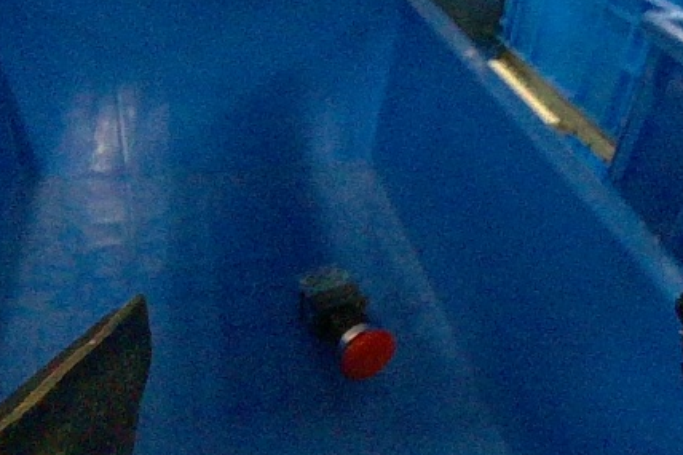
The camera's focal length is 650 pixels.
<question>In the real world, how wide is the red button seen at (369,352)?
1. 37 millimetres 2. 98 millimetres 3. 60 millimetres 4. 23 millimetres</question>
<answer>1.</answer>
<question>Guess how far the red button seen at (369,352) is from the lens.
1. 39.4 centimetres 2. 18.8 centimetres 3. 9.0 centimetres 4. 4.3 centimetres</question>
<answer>1.</answer>
